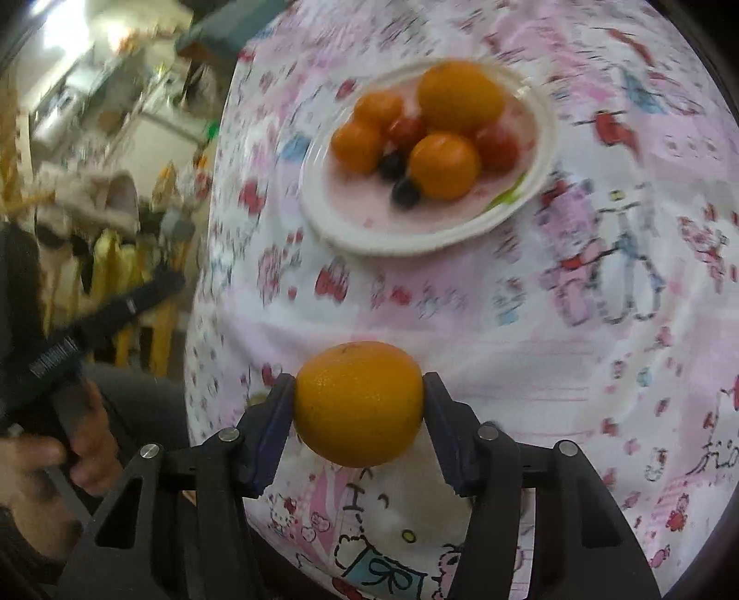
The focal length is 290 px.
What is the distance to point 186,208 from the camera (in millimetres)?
1666

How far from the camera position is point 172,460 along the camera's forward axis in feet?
0.203

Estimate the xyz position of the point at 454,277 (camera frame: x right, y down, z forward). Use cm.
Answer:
(5.4, -1.7, 15.4)

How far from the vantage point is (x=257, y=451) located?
6.9 centimetres

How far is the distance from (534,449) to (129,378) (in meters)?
0.406

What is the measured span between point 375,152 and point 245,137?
0.225 metres

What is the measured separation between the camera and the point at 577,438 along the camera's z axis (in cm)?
8.8

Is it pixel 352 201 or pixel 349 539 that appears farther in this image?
pixel 352 201

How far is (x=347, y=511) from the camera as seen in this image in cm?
13.8

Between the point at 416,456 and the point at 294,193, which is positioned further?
the point at 294,193

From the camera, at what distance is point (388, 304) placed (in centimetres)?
17.5

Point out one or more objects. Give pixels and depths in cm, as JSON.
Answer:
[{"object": "pink cartoon-print cloth", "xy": [531, 333], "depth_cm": 12.2}]

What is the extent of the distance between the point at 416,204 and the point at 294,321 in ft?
0.398

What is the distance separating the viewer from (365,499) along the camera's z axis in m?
0.136

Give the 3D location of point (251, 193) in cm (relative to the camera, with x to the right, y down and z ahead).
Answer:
(-11.0, -11.7, 26.2)

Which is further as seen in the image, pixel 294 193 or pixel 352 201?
pixel 294 193

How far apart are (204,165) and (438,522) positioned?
2419mm

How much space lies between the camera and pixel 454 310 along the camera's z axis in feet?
0.498
